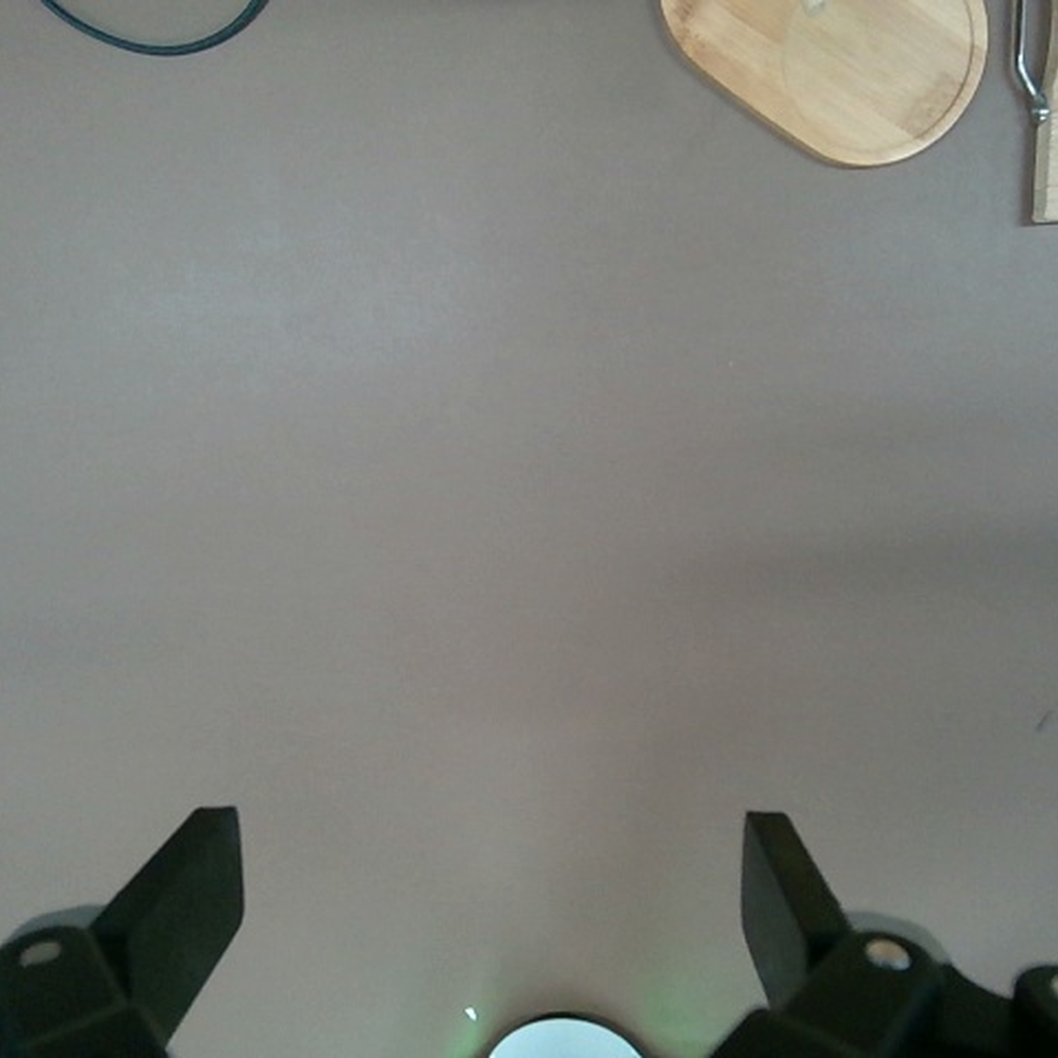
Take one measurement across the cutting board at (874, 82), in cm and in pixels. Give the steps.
Real size ≈ 16.5 cm
Edge pixels: (717, 82), (977, 82)
Size in pixels = 977 - 717 = 260 px
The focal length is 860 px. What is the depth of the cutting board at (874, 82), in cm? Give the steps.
Distance from the camera = focal length × real size / size in pixels = 860 × 16.5 / 260 = 54.6 cm
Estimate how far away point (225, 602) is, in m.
0.652
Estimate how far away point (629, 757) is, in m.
0.664
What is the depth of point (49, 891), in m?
0.718
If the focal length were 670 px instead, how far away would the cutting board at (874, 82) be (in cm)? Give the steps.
Distance from the camera = focal length × real size / size in pixels = 670 × 16.5 / 260 = 42.5 cm
